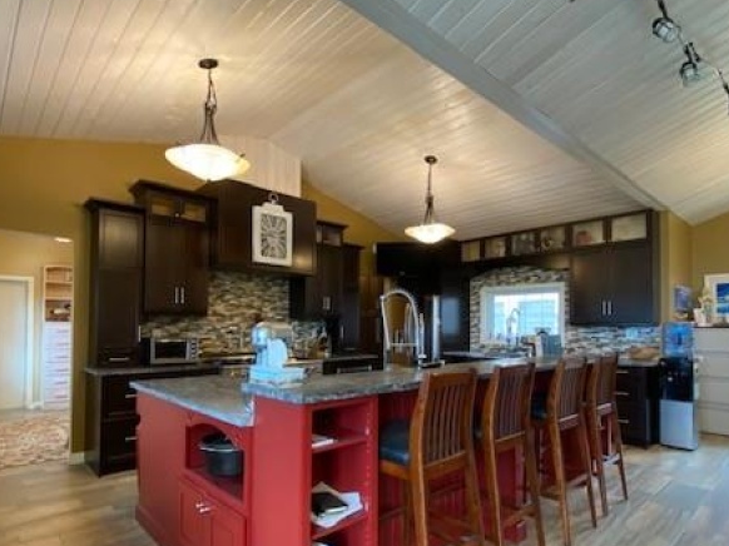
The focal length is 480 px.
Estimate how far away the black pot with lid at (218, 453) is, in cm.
222.5
